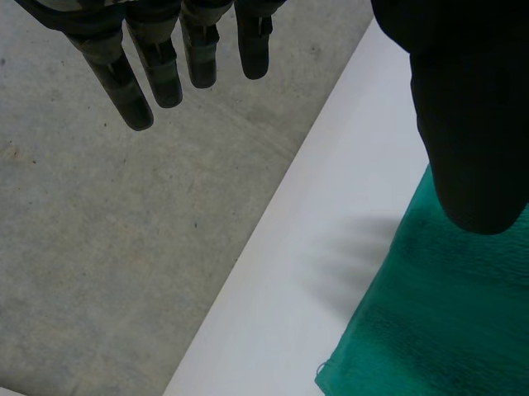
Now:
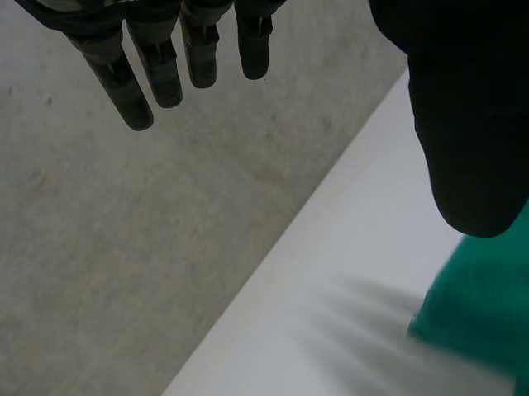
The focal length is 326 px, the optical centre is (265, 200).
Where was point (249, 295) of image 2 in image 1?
[258, 243]
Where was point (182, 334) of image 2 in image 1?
[195, 293]
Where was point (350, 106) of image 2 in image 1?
[338, 28]
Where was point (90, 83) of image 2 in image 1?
[45, 35]
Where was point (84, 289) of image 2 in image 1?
[85, 261]
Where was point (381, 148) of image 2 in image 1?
[380, 63]
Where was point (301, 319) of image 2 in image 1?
[318, 251]
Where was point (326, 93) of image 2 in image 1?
[311, 16]
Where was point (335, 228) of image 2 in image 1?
[341, 154]
